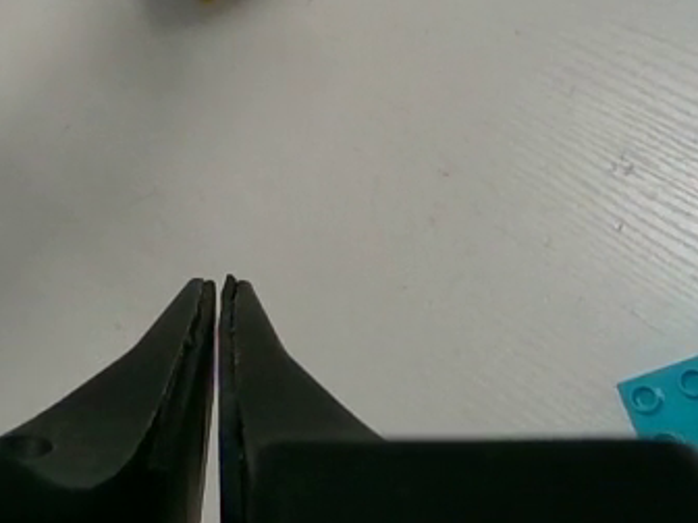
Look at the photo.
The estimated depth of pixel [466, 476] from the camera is 35 mm.
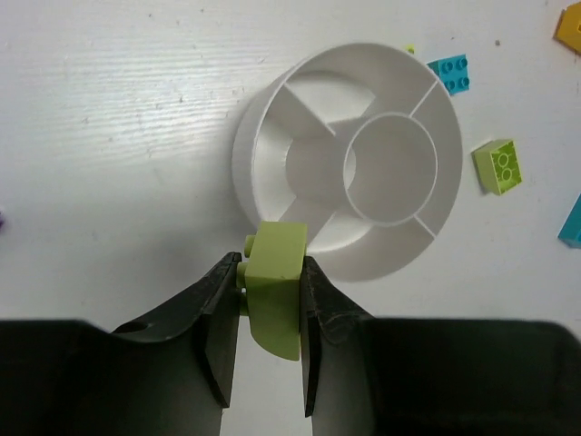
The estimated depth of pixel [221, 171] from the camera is 285 mm.
